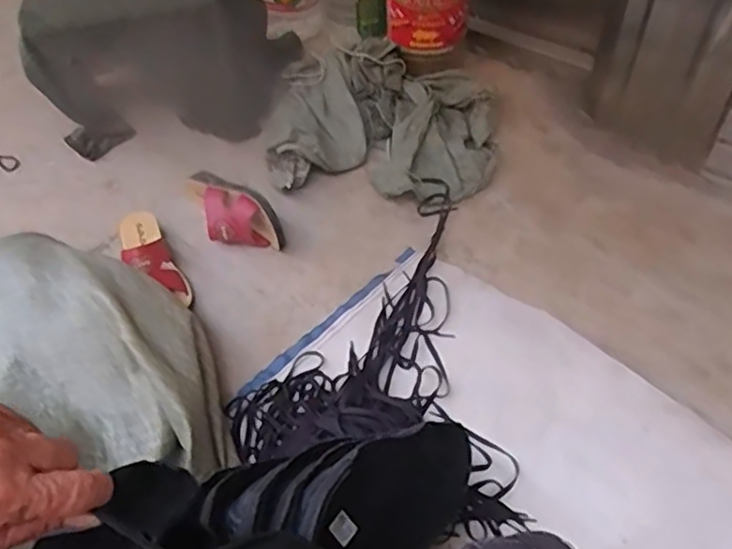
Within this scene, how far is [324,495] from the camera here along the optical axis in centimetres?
62.8

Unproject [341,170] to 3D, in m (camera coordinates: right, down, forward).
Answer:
(-0.044, -0.187, 1.170)

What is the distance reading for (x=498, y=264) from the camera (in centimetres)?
102.9

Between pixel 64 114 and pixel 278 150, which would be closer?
pixel 278 150

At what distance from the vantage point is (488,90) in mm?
1221

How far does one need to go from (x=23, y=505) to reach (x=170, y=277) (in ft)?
2.457

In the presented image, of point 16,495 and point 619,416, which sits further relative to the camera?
point 619,416

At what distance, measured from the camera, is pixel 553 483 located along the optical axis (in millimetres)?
805

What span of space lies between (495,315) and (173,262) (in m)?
0.512

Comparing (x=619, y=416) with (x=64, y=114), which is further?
(x=64, y=114)

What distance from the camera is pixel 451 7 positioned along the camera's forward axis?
1.219 meters

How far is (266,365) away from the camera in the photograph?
0.942 metres

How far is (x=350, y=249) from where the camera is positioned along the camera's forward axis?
1.089 meters

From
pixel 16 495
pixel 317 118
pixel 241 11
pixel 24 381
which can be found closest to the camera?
pixel 16 495

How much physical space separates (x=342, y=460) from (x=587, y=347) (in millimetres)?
437

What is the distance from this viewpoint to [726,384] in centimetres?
87.2

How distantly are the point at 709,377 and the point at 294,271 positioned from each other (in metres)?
0.622

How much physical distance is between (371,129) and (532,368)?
55.5 cm

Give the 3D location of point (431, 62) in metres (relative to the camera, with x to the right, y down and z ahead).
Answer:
(0.129, -0.416, 1.279)

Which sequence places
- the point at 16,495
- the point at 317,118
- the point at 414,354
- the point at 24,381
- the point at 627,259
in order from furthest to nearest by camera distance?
the point at 317,118 → the point at 627,259 → the point at 414,354 → the point at 24,381 → the point at 16,495

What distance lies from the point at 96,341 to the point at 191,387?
0.430ft

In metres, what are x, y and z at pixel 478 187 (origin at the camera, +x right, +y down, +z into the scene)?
(0.195, -0.151, 1.134)

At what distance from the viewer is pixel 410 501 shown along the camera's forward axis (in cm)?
71.0
